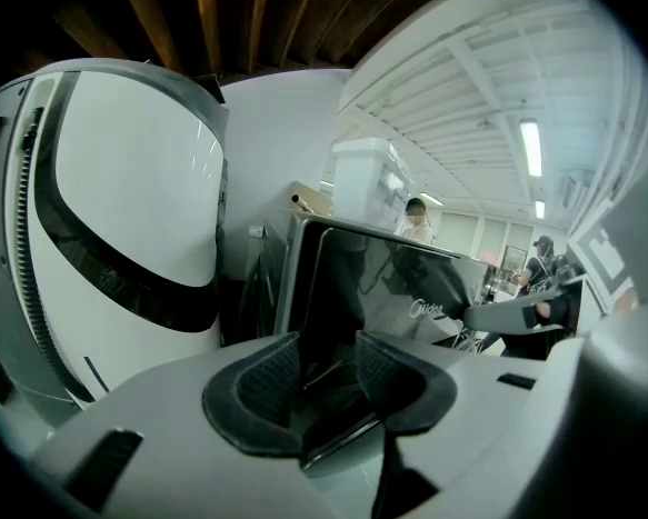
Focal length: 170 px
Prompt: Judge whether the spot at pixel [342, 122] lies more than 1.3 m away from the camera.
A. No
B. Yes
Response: B

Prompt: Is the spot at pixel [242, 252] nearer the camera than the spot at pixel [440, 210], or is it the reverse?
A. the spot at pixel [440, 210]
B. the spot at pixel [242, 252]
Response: B

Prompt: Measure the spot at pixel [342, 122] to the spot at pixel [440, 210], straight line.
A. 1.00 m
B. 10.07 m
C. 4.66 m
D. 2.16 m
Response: C

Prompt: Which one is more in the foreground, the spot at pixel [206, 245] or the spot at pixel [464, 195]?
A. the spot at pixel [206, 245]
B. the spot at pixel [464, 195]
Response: A

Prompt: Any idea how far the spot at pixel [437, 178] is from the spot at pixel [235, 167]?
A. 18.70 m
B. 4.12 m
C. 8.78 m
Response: B

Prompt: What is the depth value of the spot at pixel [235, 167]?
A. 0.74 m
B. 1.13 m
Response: B

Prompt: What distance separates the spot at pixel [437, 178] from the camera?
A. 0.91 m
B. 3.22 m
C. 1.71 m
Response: B

